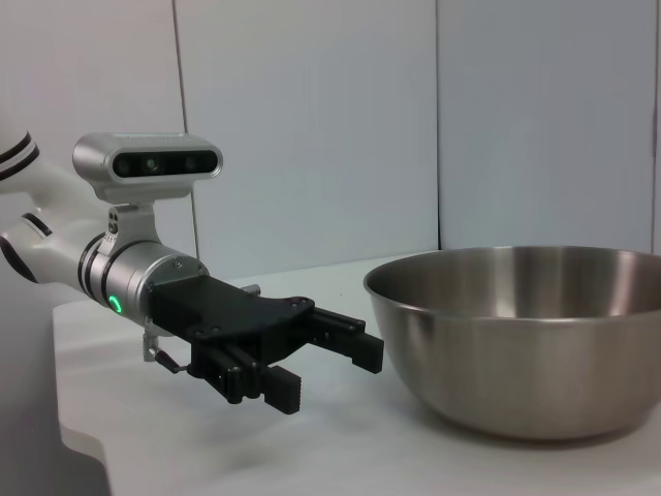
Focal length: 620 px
For the log: distance between the spot at (215, 271) and the spot at (327, 31), in centimeters? Roughly is fine. Tell me briefly.
=> About 37 cm apart.
Checking: how far is the spot at (502, 213) from my camera right now, in centimeters? Roughly is fine. Tell me briefly.
=> 89 cm from the camera.
What's the distance to the spot at (327, 31) from the camera position, in centimeters? Roughly is fine. Tell me briefly.
=> About 89 cm.
depth from camera for the spot at (498, 198)
Give it in centimeters. Roughly is fine. Answer in a sentence.
=> It's roughly 90 cm from the lens.
Is the spot at (410, 210) more distant from the camera than 170 cm?
=> no
what is distance between the spot at (410, 210) and the spot at (502, 213)
Give it in centimeters. Roughly is fine. Tell me briefly.
=> Estimated: 16 cm.
Give the depth of the spot at (150, 432) relative to the camera. Give it in centimeters. Roughly is fine. Answer in a sentence.
=> I'd estimate 42 cm.
